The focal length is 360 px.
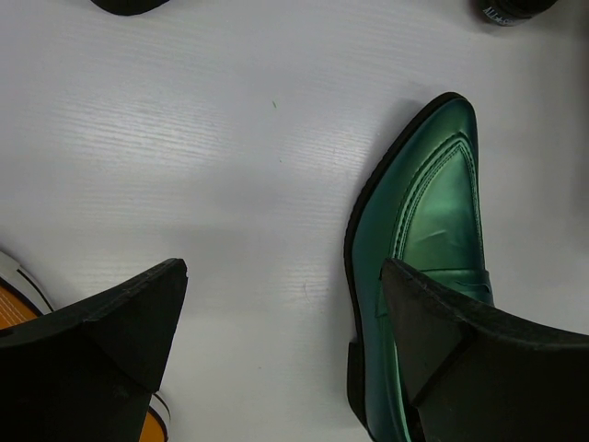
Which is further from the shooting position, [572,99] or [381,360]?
[572,99]

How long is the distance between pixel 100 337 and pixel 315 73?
10.18 inches

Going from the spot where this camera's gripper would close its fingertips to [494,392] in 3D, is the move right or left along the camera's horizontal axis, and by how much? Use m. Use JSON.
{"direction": "right", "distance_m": 0.042}

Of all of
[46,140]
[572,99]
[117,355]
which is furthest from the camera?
[572,99]

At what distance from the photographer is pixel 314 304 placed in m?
0.32

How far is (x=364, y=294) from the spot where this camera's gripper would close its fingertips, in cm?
15.9

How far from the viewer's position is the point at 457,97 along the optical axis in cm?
27.5

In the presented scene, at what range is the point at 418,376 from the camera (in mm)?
106

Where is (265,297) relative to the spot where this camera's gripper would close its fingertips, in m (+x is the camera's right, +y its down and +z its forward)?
(-0.021, 0.045, 0.159)

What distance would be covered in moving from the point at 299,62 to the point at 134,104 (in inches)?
5.08

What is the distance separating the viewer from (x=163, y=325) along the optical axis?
0.407 feet

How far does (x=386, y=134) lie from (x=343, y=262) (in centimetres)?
11.7

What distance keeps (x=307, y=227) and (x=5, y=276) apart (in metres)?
0.22

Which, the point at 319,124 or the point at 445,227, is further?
the point at 319,124

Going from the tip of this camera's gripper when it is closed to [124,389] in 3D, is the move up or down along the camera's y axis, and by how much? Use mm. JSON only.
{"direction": "down", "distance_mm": 28}

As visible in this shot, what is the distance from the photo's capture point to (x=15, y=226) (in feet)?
0.84

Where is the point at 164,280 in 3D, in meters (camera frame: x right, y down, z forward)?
(-0.046, 0.019, 0.125)

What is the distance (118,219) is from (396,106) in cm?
24.4

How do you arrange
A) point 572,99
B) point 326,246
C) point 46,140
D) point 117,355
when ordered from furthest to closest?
point 572,99
point 326,246
point 46,140
point 117,355

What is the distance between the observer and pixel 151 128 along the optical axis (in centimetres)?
26.7

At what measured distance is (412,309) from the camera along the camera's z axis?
10.9cm

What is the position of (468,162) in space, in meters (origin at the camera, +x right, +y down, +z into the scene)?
(0.131, -0.048, 0.273)

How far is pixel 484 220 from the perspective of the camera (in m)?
0.35

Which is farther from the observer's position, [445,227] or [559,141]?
[559,141]

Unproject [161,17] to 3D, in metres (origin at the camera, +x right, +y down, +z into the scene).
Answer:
(-0.098, -0.150, 0.256)

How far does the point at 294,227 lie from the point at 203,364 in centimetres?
13.9

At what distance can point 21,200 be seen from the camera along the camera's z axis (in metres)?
0.25
